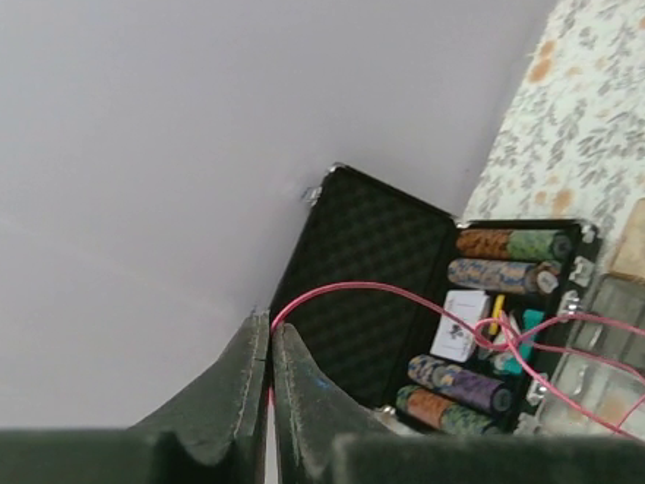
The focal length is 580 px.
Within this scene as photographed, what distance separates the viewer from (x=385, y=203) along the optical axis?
826 mm

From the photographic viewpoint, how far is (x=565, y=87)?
83.9 cm

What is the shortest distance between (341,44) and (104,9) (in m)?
0.324

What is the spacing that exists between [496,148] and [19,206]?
0.687 m

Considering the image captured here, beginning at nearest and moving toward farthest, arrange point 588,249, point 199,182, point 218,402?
point 218,402
point 588,249
point 199,182

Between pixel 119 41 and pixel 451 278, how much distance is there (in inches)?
21.02

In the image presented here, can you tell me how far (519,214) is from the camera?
0.806 metres

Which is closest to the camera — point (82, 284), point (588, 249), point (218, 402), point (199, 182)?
point (218, 402)

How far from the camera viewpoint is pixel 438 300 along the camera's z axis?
2.686 ft

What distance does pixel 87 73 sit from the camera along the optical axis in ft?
2.272

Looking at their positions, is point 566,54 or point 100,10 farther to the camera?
point 566,54

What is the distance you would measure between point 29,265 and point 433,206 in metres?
0.552

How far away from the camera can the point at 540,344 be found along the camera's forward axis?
636 mm

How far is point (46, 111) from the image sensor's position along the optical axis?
676 millimetres

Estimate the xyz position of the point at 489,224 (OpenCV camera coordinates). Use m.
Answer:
(0.222, -0.023, 0.790)

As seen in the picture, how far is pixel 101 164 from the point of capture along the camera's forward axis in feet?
2.330

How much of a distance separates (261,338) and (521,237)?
2.127ft

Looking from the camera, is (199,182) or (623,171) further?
(199,182)

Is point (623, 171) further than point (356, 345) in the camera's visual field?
No

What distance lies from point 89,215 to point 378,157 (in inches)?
16.50

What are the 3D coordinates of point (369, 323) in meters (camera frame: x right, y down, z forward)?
(0.065, 0.115, 0.811)

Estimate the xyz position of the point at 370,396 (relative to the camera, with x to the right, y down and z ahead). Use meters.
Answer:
(0.067, 0.217, 0.802)

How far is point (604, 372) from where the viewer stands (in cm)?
59.9
